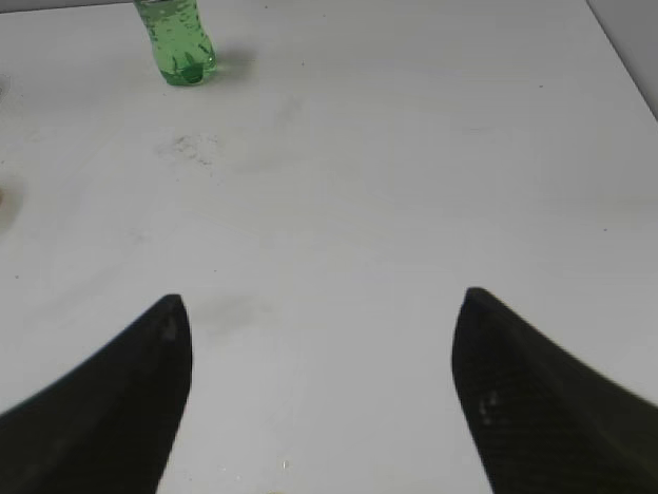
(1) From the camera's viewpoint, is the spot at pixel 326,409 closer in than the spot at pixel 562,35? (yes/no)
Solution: yes
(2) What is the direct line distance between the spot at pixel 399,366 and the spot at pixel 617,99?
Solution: 13.2 inches
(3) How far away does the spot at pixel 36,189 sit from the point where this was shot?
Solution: 18.3 inches
